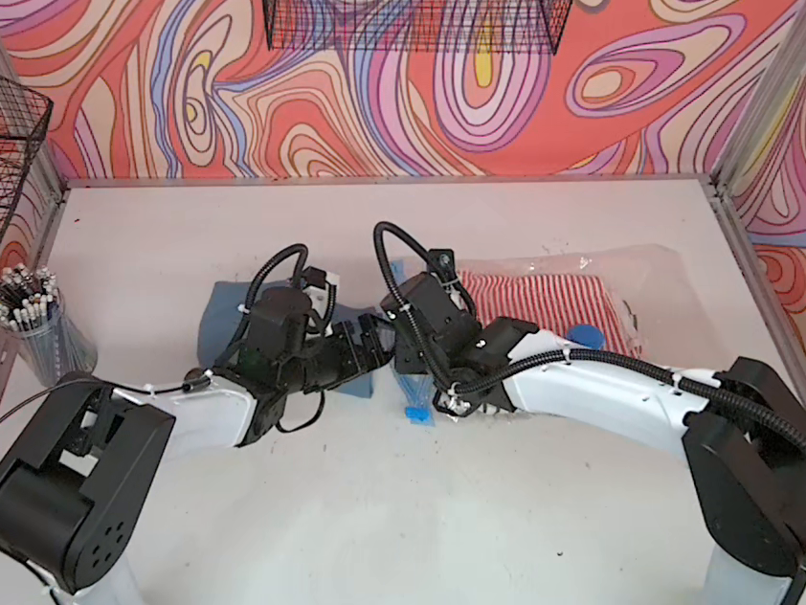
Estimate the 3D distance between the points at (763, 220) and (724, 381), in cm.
78.4
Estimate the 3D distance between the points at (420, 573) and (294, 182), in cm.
69.4
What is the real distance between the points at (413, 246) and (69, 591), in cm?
46.0
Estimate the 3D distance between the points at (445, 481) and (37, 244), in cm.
78.5
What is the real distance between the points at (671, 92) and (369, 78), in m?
0.490
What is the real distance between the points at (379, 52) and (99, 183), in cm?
55.9
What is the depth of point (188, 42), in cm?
106.5
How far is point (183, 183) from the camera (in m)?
1.262
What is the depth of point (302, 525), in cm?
86.0
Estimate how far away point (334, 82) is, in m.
1.124
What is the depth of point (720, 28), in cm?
104.7
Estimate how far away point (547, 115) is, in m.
1.166
